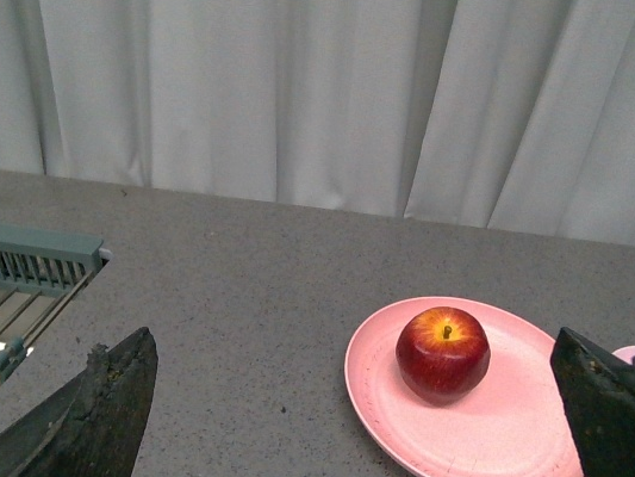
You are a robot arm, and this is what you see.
### If I drew a straight line from the surface at x=296, y=322 to the surface at x=182, y=87, how long would it be? Roughly is fine.
Best guess: 39 centimetres.

### How far is the surface at x=49, y=189 located from the surface at x=201, y=381? Roughly is fine.
Roughly 52 centimetres.

### The surface at x=323, y=107 to the surface at x=313, y=302, how far? Roughly is fine.
29 centimetres

### Does the camera see the surface at x=323, y=107 at a greater distance than the surface at x=296, y=322? Yes or no?
Yes

### How far is the surface at x=49, y=189 from me, looking through this camera? Roughly is fine.
Roughly 77 centimetres from the viewpoint.

